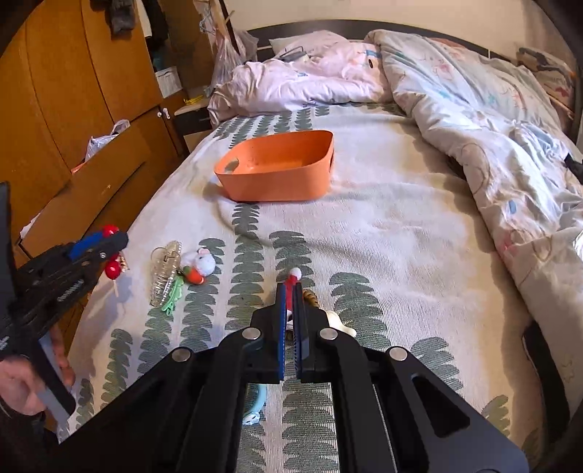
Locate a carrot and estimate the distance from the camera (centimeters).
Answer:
[194,276], 26.8 centimeters

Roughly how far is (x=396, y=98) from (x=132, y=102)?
4.473ft

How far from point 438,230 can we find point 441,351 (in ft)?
0.546

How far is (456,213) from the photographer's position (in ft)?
0.901

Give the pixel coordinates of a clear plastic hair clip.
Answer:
[166, 270]

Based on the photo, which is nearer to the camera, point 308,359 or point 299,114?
point 308,359

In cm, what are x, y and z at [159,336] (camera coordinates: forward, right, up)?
(23.3, -16.5, -13.2)

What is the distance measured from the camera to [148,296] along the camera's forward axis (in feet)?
0.893

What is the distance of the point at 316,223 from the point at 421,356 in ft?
0.698

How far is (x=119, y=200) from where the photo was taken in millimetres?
846

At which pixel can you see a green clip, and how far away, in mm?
(172,298), 265 mm

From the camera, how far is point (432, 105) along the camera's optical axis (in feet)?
1.457

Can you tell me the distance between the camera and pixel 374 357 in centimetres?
7.0

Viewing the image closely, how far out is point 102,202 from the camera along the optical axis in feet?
2.386

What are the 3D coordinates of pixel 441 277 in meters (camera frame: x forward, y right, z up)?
(0.220, 0.183, -0.052)

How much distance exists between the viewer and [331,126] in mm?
565

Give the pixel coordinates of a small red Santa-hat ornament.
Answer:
(291, 281)

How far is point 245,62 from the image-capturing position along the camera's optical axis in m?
0.980

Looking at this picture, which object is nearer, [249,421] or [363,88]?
[249,421]

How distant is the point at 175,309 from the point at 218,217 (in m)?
0.173

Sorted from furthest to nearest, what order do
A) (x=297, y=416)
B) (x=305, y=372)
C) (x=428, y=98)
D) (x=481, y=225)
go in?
(x=428, y=98) > (x=481, y=225) > (x=297, y=416) > (x=305, y=372)
